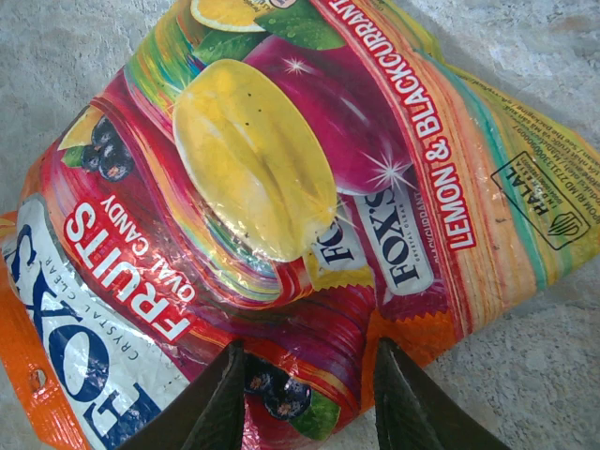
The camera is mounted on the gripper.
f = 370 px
Q: Find the red-yellow packet and give the pixel.
A: 281,206
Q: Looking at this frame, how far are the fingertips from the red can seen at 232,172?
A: I can't spot any red can.
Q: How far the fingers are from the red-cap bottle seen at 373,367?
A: I can't see the red-cap bottle here.
